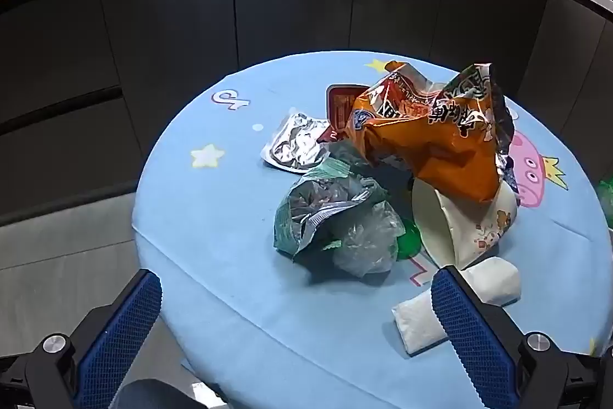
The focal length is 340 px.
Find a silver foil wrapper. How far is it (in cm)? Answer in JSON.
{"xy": [297, 144], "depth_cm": 35.4}
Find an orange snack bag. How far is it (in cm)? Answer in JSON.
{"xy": [435, 141], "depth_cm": 23.5}
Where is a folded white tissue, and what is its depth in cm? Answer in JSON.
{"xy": [421, 324], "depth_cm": 20.7}
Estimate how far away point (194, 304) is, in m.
0.229
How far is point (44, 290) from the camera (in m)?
0.770
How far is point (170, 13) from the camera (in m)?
0.727
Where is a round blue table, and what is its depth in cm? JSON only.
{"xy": [220, 268], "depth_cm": 25.4}
